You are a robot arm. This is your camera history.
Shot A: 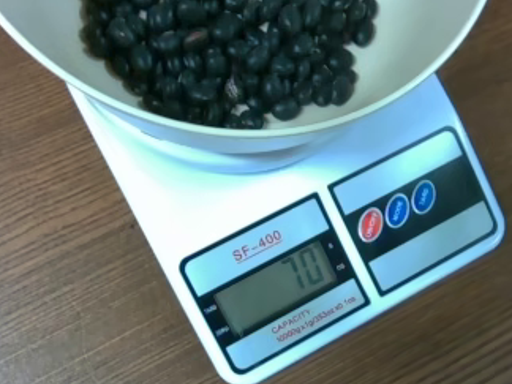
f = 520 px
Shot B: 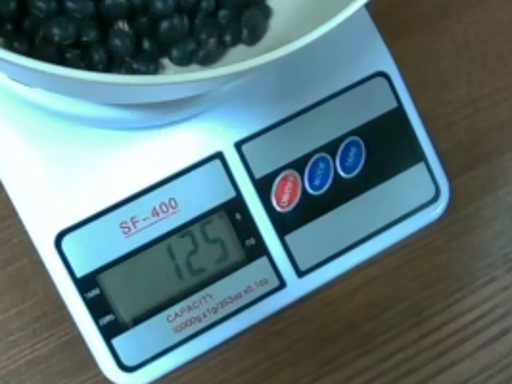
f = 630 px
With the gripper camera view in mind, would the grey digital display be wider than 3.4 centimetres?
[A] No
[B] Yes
A

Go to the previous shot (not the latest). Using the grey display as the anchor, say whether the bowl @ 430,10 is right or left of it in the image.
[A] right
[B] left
A

